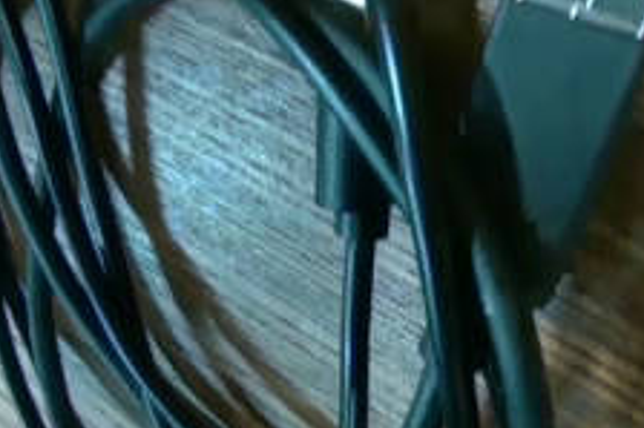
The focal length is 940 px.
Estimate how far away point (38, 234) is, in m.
0.144
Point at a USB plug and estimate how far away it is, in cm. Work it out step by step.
Position in the image: (559, 84)
Endpoints: (486, 54), (633, 103)
Apparent span = √((633 − 486)² + (103 − 54)²) = 155 px
True span ≈ 1.4 cm
Depth = focal length × true span ÷ apparent span = 940 × 1.4 ÷ 155 = 8.5 cm
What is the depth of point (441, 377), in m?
0.099
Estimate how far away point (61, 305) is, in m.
0.162
